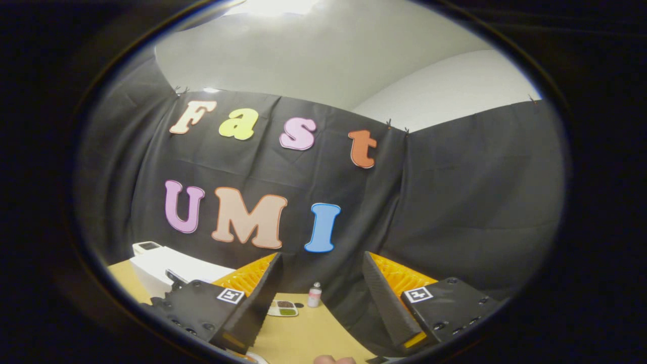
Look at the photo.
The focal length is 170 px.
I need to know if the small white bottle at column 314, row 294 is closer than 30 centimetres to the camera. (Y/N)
N

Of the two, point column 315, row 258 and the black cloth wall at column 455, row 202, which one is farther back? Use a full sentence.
When point column 315, row 258 and the black cloth wall at column 455, row 202 are compared by camera distance, the farther is point column 315, row 258.

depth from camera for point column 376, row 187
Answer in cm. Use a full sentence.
In camera coordinates, point column 376, row 187 has a depth of 101.7 centimetres.

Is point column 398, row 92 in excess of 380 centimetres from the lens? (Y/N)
N

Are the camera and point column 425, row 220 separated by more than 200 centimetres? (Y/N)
N

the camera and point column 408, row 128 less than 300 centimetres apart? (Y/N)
Y

